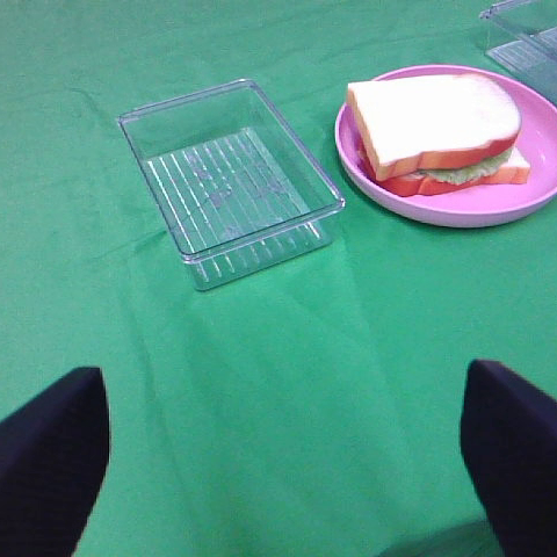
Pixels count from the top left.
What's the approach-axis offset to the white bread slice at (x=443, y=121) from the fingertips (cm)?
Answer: 39.2
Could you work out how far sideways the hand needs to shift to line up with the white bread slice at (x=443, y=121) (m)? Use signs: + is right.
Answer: +0.142
